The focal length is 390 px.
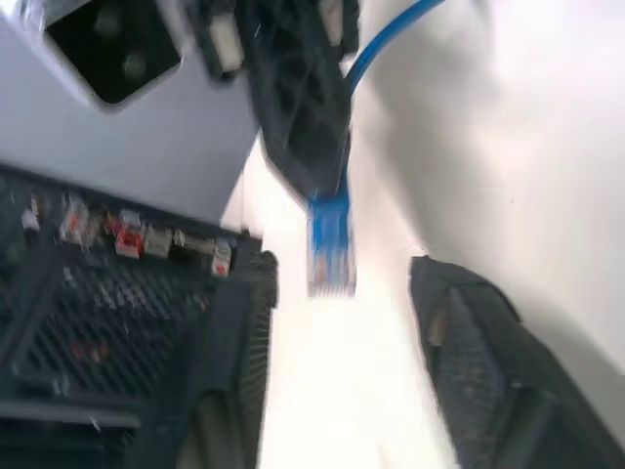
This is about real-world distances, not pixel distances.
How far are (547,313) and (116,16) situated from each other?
16.2 centimetres

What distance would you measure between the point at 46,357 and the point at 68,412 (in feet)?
0.129

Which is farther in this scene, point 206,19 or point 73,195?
point 73,195

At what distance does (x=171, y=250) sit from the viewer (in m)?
0.336

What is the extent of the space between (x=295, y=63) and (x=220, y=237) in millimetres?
282

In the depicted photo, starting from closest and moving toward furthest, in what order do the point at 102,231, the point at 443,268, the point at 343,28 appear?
the point at 443,268 → the point at 343,28 → the point at 102,231

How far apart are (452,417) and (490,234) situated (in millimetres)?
77

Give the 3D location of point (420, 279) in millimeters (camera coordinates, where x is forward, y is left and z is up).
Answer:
(98, -27, -11)

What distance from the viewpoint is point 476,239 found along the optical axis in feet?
0.454

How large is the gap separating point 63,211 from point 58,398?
147mm

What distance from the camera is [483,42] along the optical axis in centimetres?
16.0

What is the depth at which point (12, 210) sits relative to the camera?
0.290m

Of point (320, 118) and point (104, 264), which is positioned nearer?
point (320, 118)

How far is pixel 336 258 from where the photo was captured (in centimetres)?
9.3

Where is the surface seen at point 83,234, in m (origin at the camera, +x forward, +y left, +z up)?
(0.307, 0.185, 0.001)

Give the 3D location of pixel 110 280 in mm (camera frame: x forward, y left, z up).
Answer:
(296, 157, -35)

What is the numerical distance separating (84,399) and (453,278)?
0.857ft

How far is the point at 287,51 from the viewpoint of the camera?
0.344 ft

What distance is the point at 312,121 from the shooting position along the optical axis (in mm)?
102

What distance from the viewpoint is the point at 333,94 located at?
3.94 inches

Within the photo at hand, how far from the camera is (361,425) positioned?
0.170 m

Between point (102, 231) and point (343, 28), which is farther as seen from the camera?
point (102, 231)

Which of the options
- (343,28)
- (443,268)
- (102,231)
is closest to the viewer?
(443,268)
